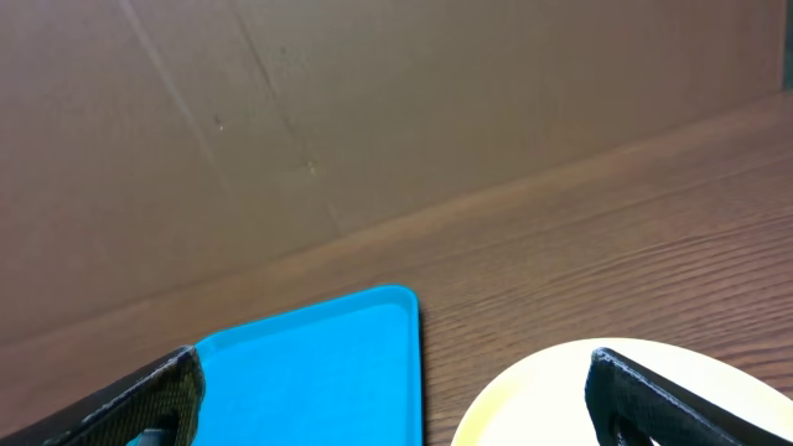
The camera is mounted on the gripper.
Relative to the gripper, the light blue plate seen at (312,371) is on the left.
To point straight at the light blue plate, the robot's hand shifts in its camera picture down.
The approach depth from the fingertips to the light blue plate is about 22 centimeters.
